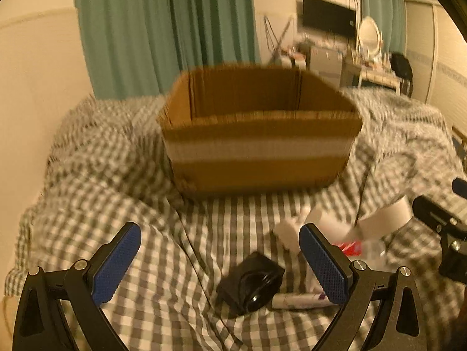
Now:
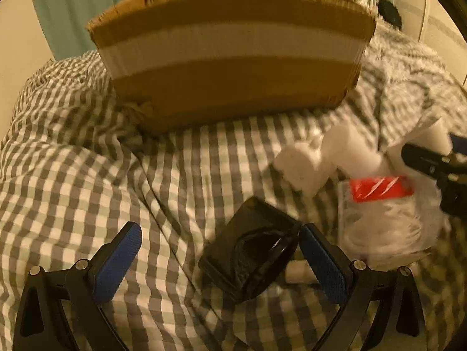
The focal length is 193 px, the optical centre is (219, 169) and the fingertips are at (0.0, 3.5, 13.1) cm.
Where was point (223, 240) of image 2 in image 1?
[234, 275]
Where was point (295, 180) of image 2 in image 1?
[286, 242]
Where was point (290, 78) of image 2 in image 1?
[292, 171]
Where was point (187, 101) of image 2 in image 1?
[220, 184]
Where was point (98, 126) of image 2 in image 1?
[151, 185]
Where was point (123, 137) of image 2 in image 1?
[171, 199]
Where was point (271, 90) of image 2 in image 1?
[277, 179]
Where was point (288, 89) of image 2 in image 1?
[290, 178]
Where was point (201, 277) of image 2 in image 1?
[216, 298]
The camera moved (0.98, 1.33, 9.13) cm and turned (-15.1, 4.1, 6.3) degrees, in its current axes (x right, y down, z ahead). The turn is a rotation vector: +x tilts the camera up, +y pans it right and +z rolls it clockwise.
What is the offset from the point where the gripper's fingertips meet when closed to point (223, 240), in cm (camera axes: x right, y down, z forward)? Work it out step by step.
In image 1: (234, 275)
Lens distortion: too large to triangulate
Depth by eye ≈ 13.1 cm
Right of the camera ≈ 0.3 cm
Down from the camera ≈ 5.0 cm
Offset = (right, down, depth) - fingertips = (0.3, 5.0, 13.1) - (0.0, 3.5, 13.1) = (0.3, 1.5, 0.0) cm
Between the fingers? maybe
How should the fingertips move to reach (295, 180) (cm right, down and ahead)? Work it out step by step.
In image 1: (286, 242)
Lens distortion: too large to triangulate
Depth by eye ≈ 15.9 cm
Right of the camera ≈ 6.6 cm
Down from the camera ≈ 1.0 cm
Offset = (right, down, depth) - fingertips = (6.6, 1.0, 15.9) - (0.0, 3.5, 13.1) = (6.6, -2.5, 2.8) cm
Between the fingers? no
